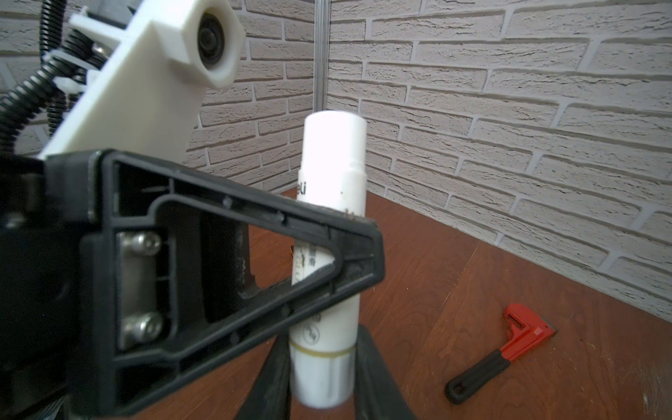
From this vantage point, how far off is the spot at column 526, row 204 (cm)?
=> approximately 52.6 cm
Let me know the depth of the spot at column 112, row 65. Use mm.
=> approximately 81 mm
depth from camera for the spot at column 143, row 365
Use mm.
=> approximately 63 mm
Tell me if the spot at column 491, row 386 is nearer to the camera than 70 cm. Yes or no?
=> yes
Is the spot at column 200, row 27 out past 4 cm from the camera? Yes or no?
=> yes
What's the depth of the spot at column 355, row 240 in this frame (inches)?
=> approximately 2.8 in
